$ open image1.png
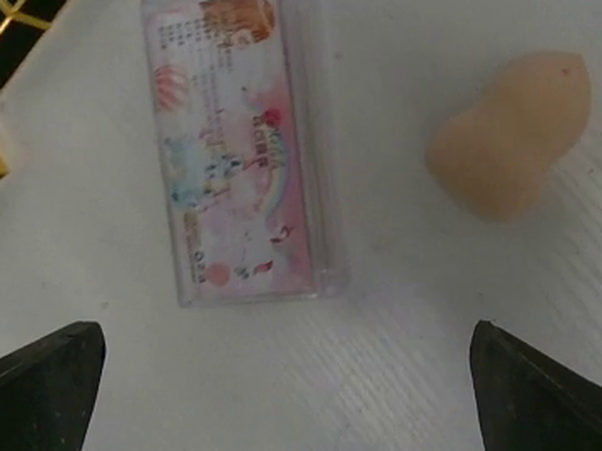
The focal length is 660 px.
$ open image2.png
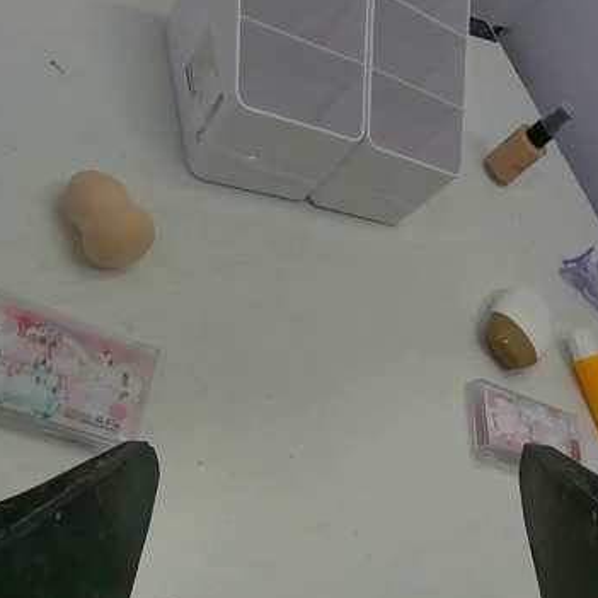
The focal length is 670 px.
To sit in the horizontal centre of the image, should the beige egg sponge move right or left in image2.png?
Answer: right
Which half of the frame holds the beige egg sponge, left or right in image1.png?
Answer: right
